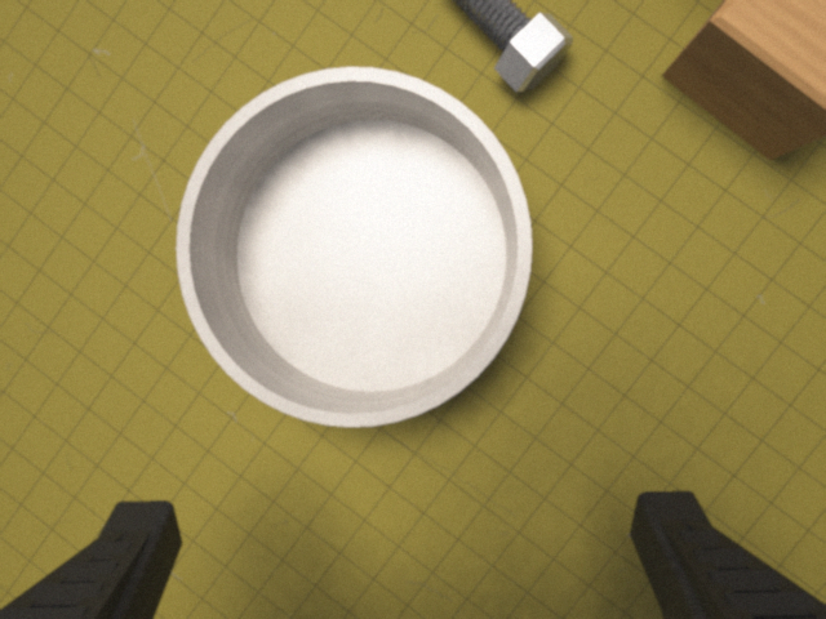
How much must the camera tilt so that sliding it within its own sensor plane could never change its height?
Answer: 5 degrees.
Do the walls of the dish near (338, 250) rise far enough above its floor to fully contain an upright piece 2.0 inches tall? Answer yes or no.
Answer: No.
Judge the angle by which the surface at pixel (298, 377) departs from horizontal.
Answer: 87 degrees.
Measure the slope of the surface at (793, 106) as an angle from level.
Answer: 90 degrees.
